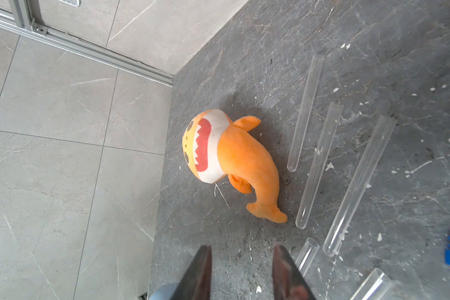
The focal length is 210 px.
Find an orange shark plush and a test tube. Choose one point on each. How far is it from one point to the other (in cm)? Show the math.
Orange shark plush: at (222, 151), depth: about 31.6 cm
Test tube: at (333, 114), depth: about 25.9 cm
Gap across the image: about 15.0 cm
Depth gap = 31.6 - 25.9 = 5.7 cm
Straight-line distance = sqrt(gap across the image^2 + depth gap^2) = sqrt(15.0^2 + 5.7^2) = 16.0 cm
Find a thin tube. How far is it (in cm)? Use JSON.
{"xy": [319, 59], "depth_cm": 28.8}
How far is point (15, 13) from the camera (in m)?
0.537
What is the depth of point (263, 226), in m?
0.319
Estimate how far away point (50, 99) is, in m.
0.615
